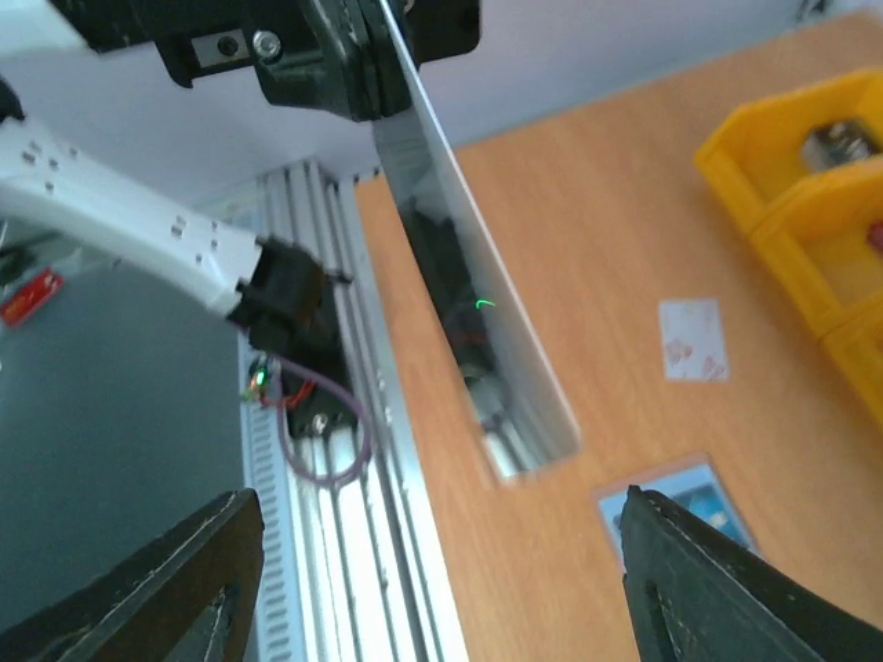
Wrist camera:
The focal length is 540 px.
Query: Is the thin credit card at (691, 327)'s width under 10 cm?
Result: Yes.
